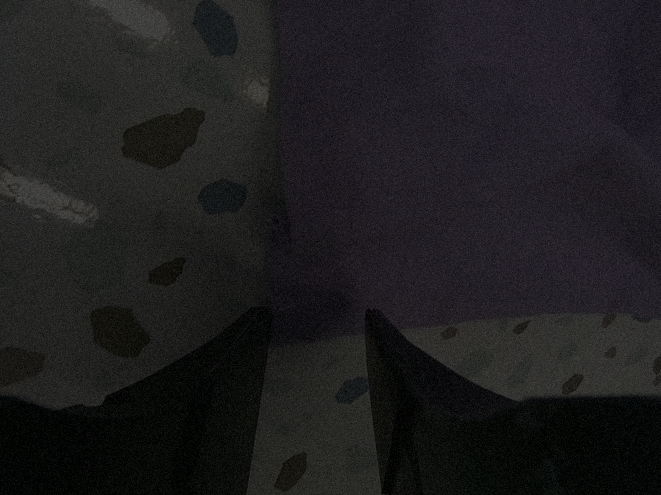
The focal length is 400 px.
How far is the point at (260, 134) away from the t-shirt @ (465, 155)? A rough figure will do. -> 3 in.
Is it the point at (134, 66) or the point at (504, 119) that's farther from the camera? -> The point at (504, 119).
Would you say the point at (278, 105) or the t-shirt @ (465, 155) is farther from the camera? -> The t-shirt @ (465, 155).
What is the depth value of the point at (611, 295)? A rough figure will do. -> 9 in.
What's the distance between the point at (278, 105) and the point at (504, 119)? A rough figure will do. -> 3 in.
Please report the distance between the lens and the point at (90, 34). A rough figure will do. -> 4 in.
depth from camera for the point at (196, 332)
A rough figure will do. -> 6 in.
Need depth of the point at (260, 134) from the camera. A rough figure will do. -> 5 in.
